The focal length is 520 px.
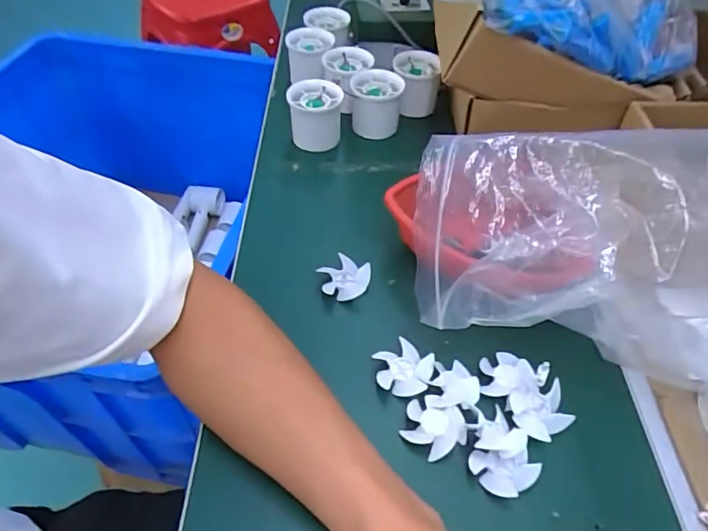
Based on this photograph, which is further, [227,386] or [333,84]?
[333,84]

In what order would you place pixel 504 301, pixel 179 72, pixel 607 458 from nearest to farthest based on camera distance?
pixel 504 301, pixel 607 458, pixel 179 72

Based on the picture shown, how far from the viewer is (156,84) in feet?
2.94

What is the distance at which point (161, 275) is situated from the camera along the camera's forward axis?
0.30 meters

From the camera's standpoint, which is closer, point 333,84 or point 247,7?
point 333,84

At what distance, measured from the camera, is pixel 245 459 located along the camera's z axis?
31.9 centimetres

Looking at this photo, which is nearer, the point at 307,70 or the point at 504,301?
the point at 504,301

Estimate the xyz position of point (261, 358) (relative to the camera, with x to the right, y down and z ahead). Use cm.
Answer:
(-5.6, 5.6, 31.3)

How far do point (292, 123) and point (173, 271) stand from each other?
0.27m

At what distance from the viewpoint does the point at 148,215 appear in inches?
12.37

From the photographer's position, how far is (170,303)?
0.30 m

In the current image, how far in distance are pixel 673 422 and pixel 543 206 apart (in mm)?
182

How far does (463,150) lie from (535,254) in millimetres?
77

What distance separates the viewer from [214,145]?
96.1cm

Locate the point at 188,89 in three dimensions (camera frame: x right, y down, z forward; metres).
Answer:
(-0.283, -0.301, 0.887)

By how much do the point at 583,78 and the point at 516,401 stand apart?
0.30 m

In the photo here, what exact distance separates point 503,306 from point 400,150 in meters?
0.28

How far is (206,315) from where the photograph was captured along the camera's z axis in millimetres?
324

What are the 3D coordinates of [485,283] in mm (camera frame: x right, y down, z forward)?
(84, 12, 334)

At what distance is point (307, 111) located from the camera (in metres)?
0.52

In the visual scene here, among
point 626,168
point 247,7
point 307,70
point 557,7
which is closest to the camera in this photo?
point 626,168

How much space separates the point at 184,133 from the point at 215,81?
14.1 centimetres

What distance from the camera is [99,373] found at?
46.8 centimetres
